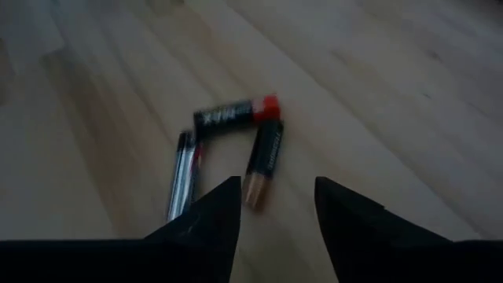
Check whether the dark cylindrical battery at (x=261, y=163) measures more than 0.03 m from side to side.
no
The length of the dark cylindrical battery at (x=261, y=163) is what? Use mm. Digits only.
47
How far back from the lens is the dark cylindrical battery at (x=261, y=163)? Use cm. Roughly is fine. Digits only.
13
